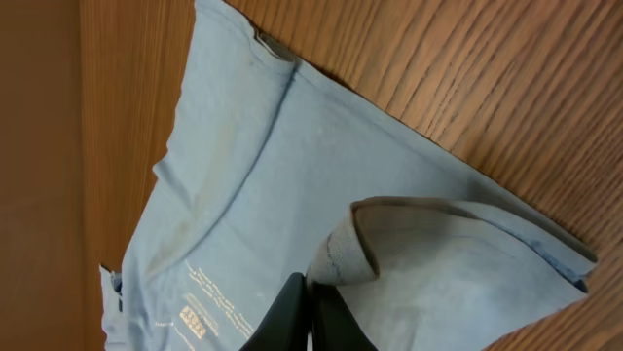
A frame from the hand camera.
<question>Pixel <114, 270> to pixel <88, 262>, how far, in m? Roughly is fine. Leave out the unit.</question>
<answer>0.11</answer>
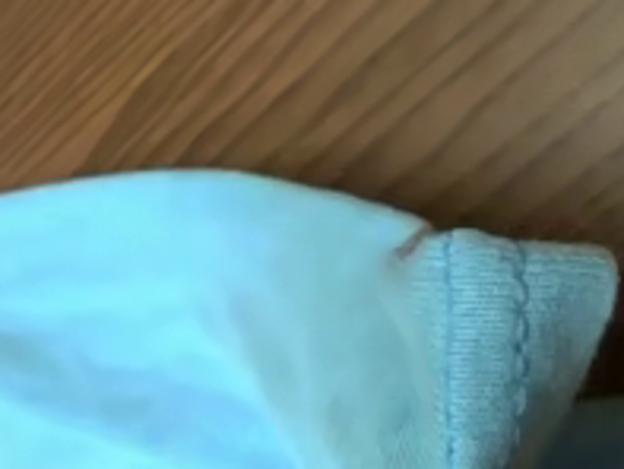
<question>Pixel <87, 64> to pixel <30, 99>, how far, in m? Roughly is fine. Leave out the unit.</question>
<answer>0.03</answer>
